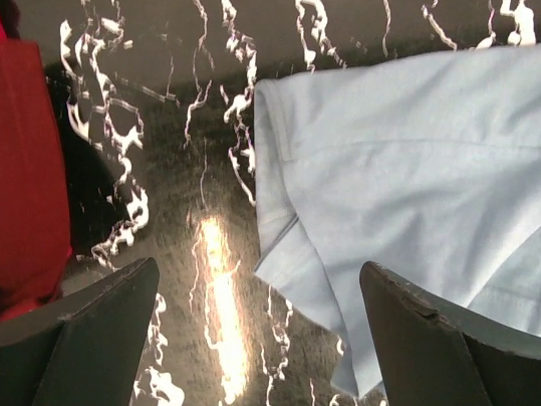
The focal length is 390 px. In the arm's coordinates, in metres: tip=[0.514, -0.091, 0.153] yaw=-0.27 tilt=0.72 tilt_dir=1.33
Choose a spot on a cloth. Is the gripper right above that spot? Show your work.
Cloth: pixel (433, 166)
Spot straight below the gripper: (265, 221)
Gap right in the image ≈ 0.112 m
Gap up in the image ≈ 0.040 m
Image right, in the arm's axes = (cos(yaw), sin(yaw)) = (cos(-0.27), sin(-0.27)) = (0.964, -0.267)
Image up, in the arm's axes = (-sin(yaw), cos(yaw)) = (0.267, 0.964)
Move = gap right × image right + gap up × image up = 0.112 × (0.964, -0.267) + 0.040 × (0.267, 0.964) = (0.119, 0.009) m
New position = tip + move = (0.514, -0.091) + (0.119, 0.009) = (0.633, -0.082) m
Length of the move = √(0.119² + 0.009²) = 0.119 m
Lined up (within 0.02 m)? 0.119 ≥ 0.02, so no
